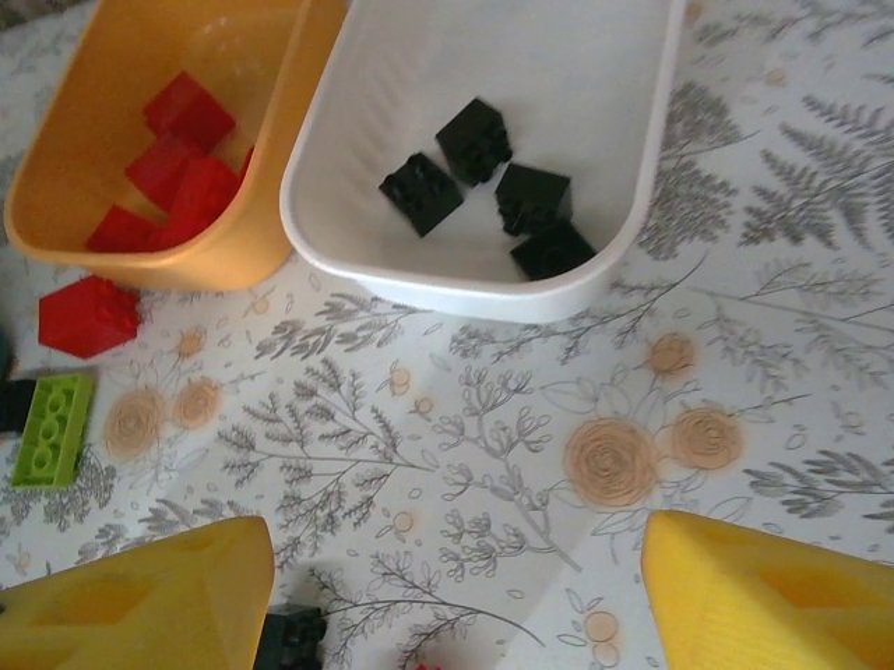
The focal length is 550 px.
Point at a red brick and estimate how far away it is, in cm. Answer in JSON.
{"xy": [88, 314], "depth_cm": 30.4}
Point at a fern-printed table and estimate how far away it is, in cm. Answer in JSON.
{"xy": [461, 462], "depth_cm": 25.4}
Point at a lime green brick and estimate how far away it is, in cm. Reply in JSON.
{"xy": [52, 426], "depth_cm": 31.3}
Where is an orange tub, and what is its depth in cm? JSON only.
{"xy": [127, 71], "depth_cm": 36.3}
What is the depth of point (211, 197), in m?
0.309
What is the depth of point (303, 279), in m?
0.313
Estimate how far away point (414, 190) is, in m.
0.290
